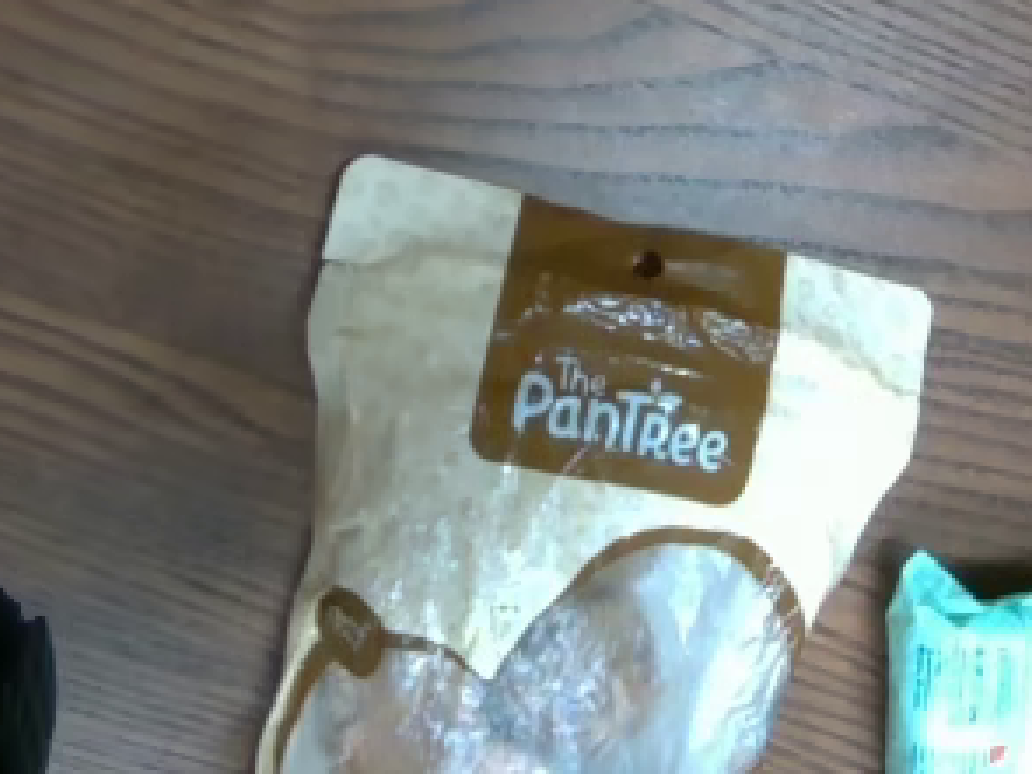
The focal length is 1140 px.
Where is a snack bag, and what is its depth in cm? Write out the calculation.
Pixel: (620, 394)
Edges: (317, 522), (808, 616)
Size in pixels = √((808 − 317)² + (616 − 522)²) = 500 px
True size ≈ 12.5 cm
Depth = focal length × true size ÷ size in pixels = 1140 × 12.5 ÷ 500 = 28.5 cm
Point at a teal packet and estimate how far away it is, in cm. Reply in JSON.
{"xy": [1023, 674], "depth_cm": 28.8}
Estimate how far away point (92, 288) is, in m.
0.281
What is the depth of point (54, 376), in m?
0.282
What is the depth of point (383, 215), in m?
0.277
